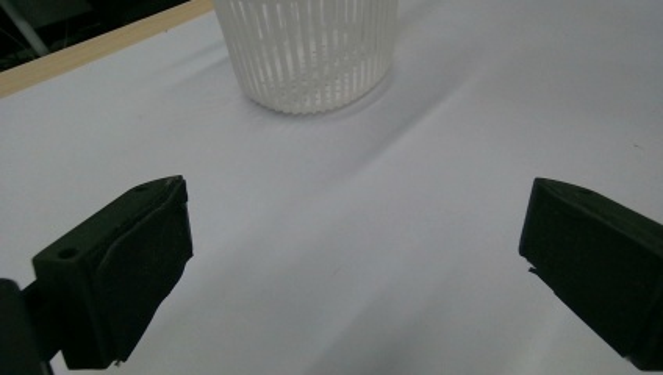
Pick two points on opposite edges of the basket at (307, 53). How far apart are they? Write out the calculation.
Physical span ~ 11.7 cm
Edge pixels: (230, 57), (393, 57)
Span in pixels = 393 - 230 = 163 px
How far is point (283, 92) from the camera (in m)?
0.223
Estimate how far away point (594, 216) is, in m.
0.070
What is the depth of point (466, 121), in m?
0.230
